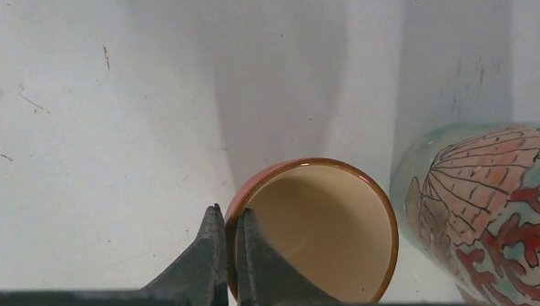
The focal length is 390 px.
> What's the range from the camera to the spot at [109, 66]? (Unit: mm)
177mm
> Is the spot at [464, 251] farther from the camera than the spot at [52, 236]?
no
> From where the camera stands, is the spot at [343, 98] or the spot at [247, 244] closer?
the spot at [247, 244]
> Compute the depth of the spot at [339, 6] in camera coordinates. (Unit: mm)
197mm
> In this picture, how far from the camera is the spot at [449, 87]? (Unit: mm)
216mm
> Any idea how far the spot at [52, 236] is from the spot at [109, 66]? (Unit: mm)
87mm
